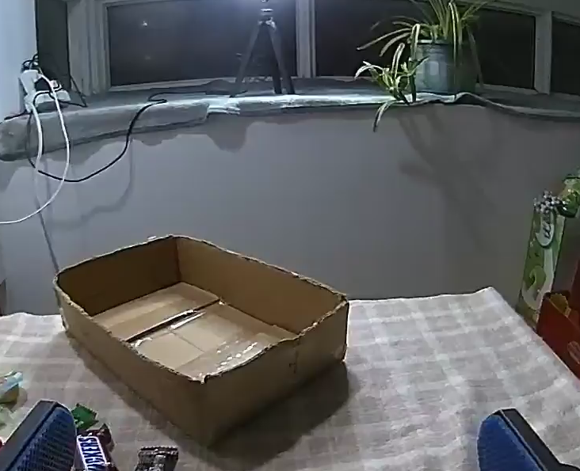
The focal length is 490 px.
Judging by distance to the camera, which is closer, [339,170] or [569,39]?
[339,170]

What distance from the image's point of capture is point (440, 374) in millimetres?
398

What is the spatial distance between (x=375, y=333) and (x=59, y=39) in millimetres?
1367

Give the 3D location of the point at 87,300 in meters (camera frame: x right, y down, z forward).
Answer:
(-0.215, 0.067, 0.485)

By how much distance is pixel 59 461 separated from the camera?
9.0 cm

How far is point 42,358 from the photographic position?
1.370ft

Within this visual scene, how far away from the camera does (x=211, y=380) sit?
29.6 centimetres

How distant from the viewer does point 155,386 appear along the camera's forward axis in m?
0.330

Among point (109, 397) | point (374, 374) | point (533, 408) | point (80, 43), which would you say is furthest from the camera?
point (80, 43)

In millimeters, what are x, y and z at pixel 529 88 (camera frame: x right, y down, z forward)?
(887, -557, 1602)

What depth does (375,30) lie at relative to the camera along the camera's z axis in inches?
59.18

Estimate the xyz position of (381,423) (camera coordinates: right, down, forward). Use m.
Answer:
(0.070, 0.140, 0.344)

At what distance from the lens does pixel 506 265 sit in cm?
96.5

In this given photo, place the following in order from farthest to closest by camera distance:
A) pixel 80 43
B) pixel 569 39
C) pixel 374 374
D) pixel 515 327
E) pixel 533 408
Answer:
1. pixel 569 39
2. pixel 80 43
3. pixel 515 327
4. pixel 374 374
5. pixel 533 408

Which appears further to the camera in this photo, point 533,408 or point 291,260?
point 291,260

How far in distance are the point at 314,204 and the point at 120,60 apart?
101.1cm

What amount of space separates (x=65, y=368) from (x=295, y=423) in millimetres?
222

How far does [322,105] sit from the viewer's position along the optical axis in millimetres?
834

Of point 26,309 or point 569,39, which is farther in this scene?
point 569,39

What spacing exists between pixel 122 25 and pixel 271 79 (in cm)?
85.9

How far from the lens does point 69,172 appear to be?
83.5cm

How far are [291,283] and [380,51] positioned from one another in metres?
0.647

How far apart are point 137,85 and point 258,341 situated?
133.3cm
